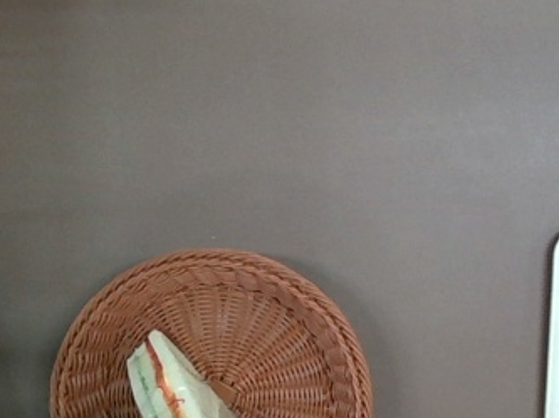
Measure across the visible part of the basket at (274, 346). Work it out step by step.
Real size ≈ 29.2 cm
Opposite edges: (51, 403), (371, 403)
Size in the image = 371 − 51 = 320 px
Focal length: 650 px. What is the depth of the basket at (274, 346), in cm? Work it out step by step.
Distance from the camera = focal length × real size / size in the image = 650 × 29.2 / 320 = 59.3 cm
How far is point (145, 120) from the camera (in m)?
0.616
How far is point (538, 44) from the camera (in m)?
0.634
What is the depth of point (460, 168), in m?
0.643
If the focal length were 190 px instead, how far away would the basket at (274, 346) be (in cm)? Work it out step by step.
Distance from the camera = focal length × real size / size in the image = 190 × 29.2 / 320 = 17.3 cm
